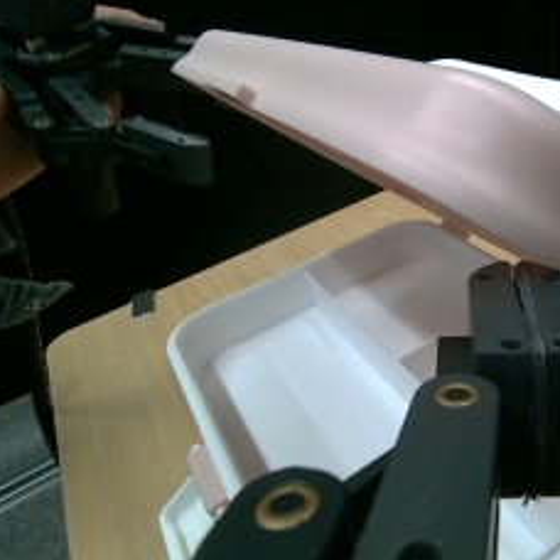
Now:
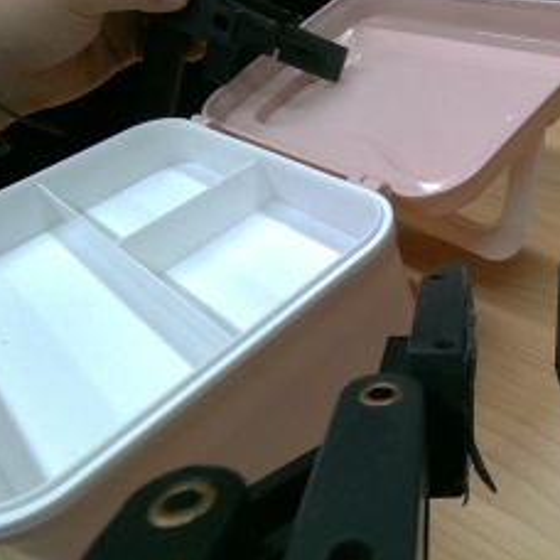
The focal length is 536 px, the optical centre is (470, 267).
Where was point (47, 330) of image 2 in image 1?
[315, 428]
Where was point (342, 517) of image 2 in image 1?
on the gripper
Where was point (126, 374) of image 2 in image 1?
hidden
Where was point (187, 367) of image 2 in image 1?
hidden
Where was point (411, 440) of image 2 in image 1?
on the gripper
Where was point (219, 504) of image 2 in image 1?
on the gripper
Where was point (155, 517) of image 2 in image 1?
on the gripper
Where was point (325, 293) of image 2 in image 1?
out of view
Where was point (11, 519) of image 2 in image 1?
out of view
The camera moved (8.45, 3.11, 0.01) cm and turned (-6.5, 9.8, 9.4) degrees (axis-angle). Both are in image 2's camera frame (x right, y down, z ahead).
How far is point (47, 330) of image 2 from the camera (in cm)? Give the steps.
In image 1: (315, 428)
Lens distortion: small
Corrected for the turn = (315, 428) rotated by (6.5, -9.8, -9.4) degrees = (242, 403)
Disparity in x = 242 - 47 = 195 px
Pixels from centre = 242 - 470 = -228 px
Depth = (focal length · move right - pixels from centre · move ahead) / disparity = (536 · 8.45 - (-228) · 0.01) / 195 = (4529.2 - (-2.28)) / 195 = 4531.48 / 195 = 23.2 cm
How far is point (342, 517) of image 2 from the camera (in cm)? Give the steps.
In image 1: it moves with the camera, so can't triangulate
Depth ≈ 4.9 cm
